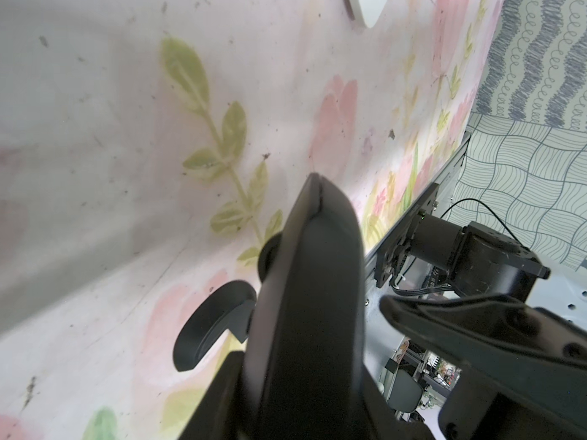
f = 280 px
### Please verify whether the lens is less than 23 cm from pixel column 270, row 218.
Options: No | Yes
Yes

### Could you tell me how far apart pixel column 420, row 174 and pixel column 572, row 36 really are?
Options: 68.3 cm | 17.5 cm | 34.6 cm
34.6 cm

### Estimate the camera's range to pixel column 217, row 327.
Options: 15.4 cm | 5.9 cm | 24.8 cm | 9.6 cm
15.4 cm

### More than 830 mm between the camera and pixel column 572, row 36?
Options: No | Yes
No

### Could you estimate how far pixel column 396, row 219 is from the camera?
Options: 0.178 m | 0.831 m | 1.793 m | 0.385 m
0.385 m

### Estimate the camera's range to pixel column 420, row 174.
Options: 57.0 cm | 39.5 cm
39.5 cm

